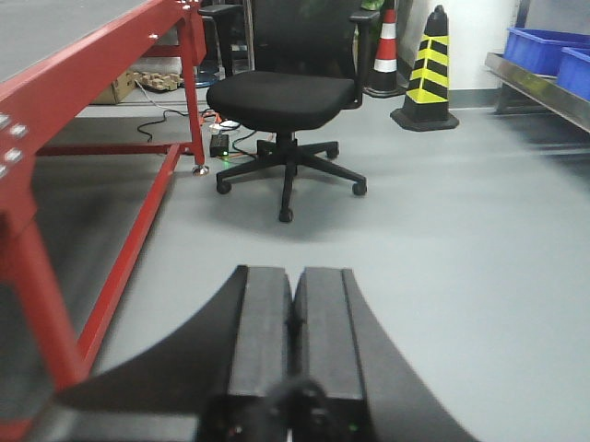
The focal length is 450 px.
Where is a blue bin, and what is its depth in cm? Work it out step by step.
Position in the image: (574, 71)
Edge pixels: (573, 48), (573, 92)
Span in pixels = 92 - 48 = 44 px
True span ≈ 17.9 cm
Depth = focal length · true span / span in pixels = 450 · 17.9 / 44 = 183.1 cm
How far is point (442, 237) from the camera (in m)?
1.612
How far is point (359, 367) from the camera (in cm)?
8.5
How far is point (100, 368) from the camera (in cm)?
115.1
